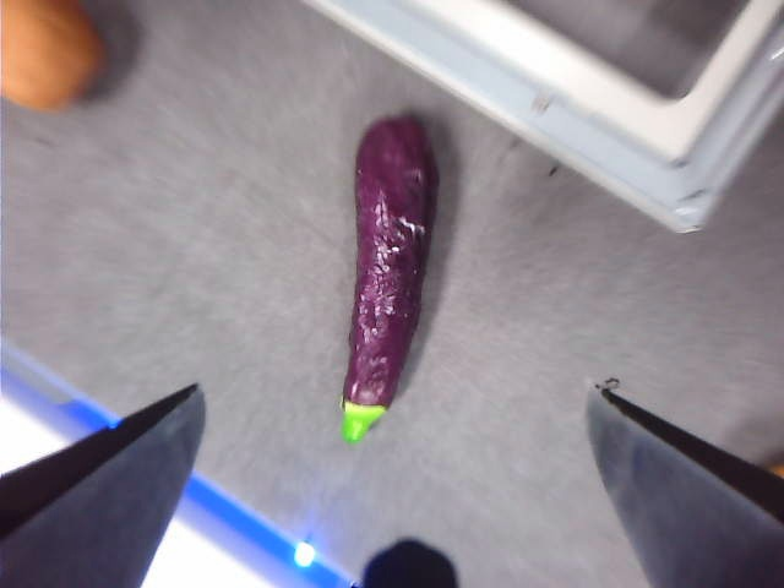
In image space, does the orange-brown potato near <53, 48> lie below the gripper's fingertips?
No.
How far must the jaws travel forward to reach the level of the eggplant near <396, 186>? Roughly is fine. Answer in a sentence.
In the pointing direction, the distance still to close between the jaws and the eggplant is 155 millimeters.
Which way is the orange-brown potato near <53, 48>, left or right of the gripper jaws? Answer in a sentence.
Measured against the claw, the orange-brown potato near <53, 48> lies left.
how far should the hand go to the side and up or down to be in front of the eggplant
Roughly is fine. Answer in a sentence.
Depth aside, aligning with the eggplant needs a move of 3 millimeters to the left and 25 millimeters up.
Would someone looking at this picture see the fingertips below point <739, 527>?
No.
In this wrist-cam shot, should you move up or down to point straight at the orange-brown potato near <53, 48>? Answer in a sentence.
To aim directly at the orange-brown potato near <53, 48>, the end effector must shift, in its own camera frame, up.
